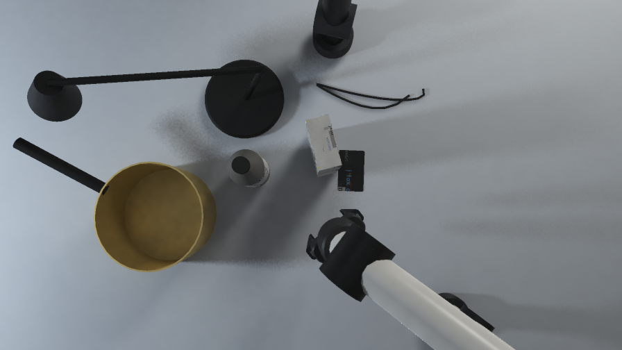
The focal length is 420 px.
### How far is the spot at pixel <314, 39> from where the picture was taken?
86.0 cm

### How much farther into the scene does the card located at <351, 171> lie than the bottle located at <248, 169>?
16.4 cm

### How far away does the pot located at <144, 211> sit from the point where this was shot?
86.8 cm

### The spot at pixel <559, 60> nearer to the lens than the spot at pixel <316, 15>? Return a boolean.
false

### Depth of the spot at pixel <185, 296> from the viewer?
86.0 cm

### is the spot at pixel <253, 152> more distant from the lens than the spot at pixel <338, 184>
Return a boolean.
false

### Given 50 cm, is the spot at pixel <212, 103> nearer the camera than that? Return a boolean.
false

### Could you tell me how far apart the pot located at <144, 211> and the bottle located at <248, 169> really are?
30.1 cm

